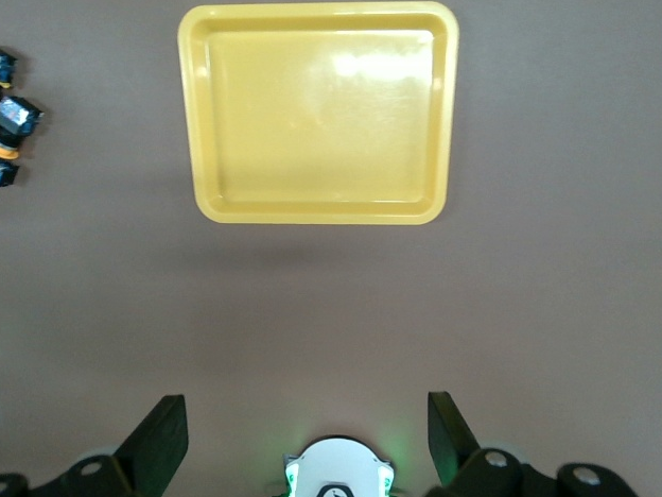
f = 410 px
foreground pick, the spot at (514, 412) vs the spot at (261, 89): the spot at (261, 89)
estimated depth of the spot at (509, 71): 502 millimeters
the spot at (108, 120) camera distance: 557 millimeters
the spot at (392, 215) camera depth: 545 millimeters
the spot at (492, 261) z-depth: 579 millimeters
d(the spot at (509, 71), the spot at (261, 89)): 312 millimeters
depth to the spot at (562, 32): 483 millimeters
